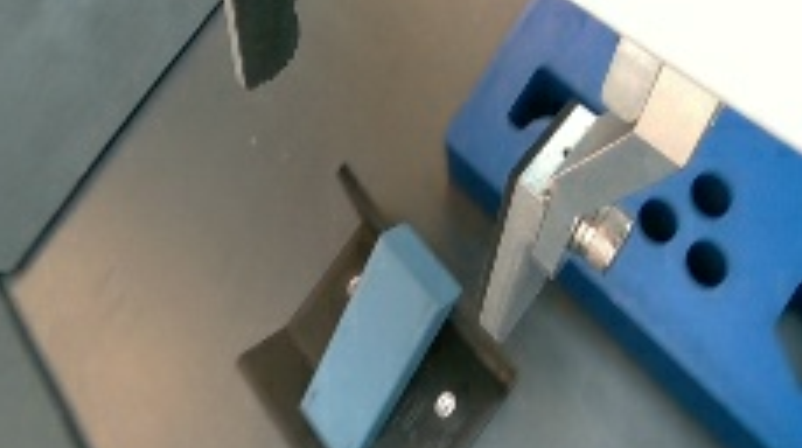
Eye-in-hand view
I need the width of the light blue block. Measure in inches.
1.8 inches

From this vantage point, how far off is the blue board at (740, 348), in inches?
9.9 inches

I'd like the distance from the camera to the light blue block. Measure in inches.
10.3 inches

